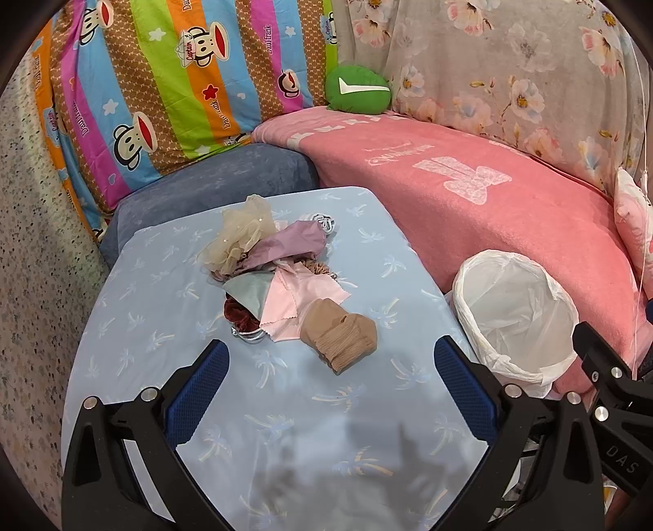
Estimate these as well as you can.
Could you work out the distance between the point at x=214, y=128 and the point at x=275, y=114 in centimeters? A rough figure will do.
31

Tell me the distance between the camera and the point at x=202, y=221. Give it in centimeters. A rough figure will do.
53

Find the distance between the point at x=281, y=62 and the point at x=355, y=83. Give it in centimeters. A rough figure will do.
40

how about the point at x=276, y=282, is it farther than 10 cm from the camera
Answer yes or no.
yes

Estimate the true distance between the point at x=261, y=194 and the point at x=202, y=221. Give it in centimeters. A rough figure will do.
29

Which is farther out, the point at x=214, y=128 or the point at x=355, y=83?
point at x=355, y=83

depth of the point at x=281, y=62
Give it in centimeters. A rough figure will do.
84

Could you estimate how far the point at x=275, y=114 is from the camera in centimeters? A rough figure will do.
101

